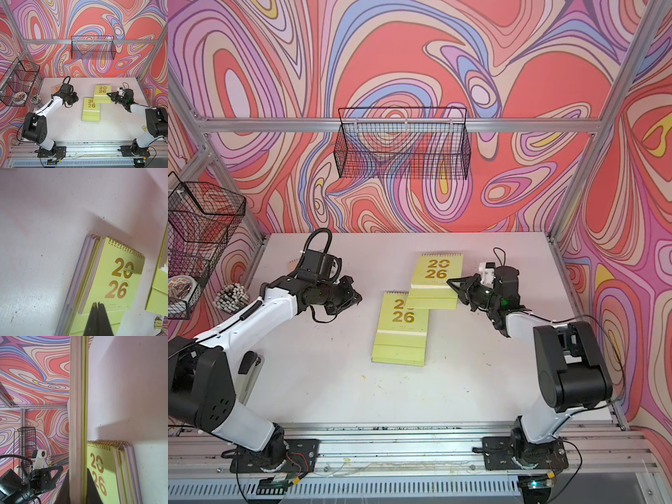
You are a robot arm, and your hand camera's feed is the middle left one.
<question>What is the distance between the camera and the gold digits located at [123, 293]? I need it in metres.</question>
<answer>approximately 0.234 metres</answer>
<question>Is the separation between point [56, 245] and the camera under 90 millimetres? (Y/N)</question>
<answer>N</answer>
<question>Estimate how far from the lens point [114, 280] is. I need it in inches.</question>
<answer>approximately 8.3 inches</answer>
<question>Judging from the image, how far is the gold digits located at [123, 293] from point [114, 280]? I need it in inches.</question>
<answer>approximately 2.0 inches</answer>
